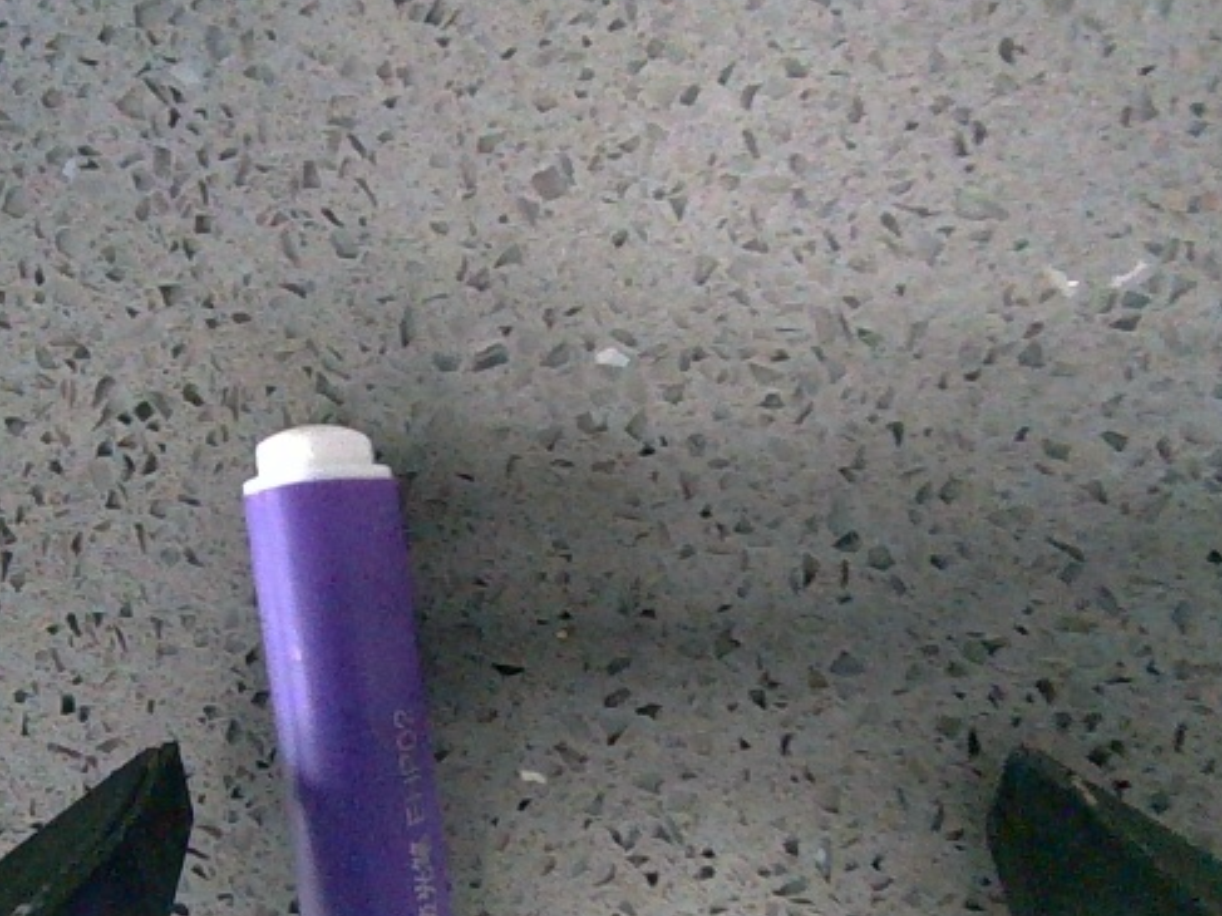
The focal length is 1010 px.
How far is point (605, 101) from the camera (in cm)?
10.7
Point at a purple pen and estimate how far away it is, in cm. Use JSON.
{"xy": [322, 505], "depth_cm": 9.6}
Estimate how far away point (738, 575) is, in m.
0.106
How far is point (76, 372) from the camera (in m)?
0.110
